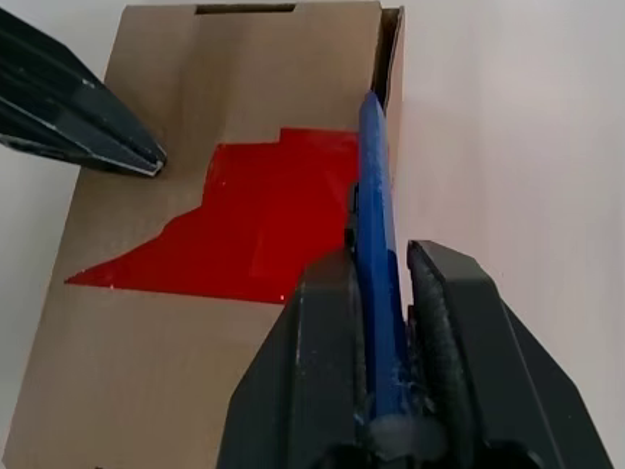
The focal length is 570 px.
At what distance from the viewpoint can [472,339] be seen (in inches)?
2.60

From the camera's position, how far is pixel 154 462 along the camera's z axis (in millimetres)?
148

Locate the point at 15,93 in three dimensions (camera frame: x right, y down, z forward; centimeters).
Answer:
(-7.9, -3.8, 15.7)

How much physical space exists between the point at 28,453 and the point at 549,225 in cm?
17.9

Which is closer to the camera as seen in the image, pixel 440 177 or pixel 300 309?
pixel 300 309

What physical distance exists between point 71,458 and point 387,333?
11.8cm

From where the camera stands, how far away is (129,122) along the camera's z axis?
0.166 meters

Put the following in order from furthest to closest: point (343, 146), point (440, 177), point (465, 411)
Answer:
point (440, 177), point (343, 146), point (465, 411)

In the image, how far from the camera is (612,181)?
203mm

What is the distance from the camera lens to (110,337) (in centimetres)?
16.0

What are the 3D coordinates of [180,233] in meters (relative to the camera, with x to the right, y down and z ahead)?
(-0.037, 0.000, 0.166)

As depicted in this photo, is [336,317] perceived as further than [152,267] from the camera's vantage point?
No

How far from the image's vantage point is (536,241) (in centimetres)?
20.4

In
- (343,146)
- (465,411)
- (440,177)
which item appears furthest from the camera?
(440,177)

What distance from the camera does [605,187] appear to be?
0.665 ft

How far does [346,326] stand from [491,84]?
0.185 meters

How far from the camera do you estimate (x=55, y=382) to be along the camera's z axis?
0.161 metres

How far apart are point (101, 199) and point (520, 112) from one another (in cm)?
15.6

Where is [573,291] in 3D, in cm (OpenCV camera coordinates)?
(9.3, 2.0, 19.6)

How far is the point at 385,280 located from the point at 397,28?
4.60 inches

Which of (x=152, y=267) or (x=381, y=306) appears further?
(x=152, y=267)

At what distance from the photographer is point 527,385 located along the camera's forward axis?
6.2 cm
